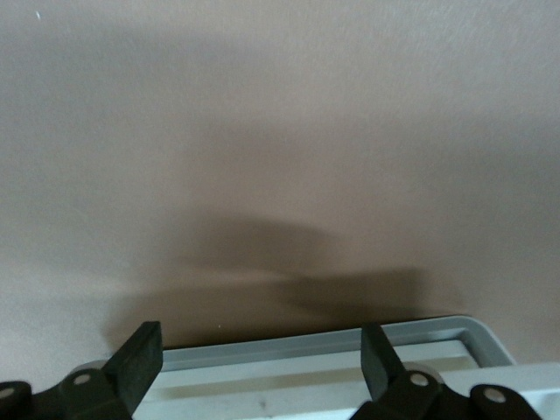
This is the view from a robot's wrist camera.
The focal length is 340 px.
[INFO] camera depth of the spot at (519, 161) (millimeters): 179
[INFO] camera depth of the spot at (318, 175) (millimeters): 184
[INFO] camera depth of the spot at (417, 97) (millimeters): 165
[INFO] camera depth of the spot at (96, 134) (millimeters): 176
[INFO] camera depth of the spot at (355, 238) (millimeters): 202
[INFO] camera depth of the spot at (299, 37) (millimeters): 154
